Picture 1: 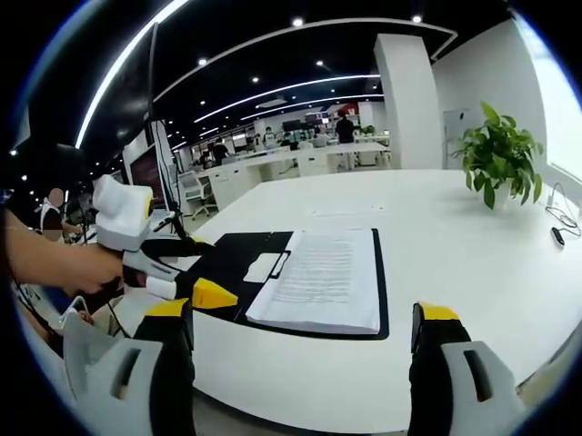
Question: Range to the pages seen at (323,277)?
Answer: 0.35 metres

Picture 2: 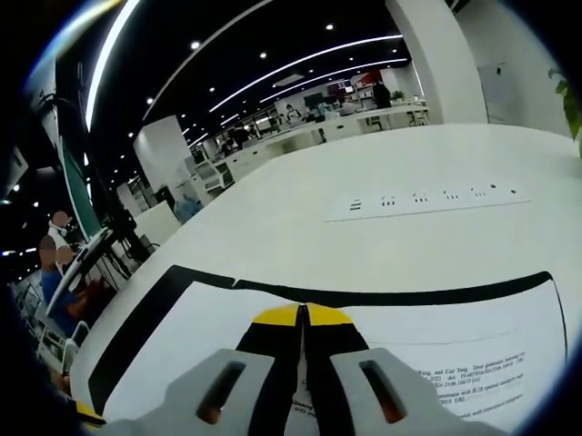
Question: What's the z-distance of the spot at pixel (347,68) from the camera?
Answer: 4.41 metres

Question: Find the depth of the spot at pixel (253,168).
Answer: 2.40 metres

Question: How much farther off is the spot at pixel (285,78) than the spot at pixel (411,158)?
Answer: 4.26 metres

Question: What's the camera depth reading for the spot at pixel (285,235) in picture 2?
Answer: 0.23 metres

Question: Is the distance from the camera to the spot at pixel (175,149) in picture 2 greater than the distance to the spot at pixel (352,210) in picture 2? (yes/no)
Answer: Yes

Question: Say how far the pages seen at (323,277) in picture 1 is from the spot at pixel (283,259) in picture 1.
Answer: 0.12 metres

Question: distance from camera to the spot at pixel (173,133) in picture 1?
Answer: 4.61 metres

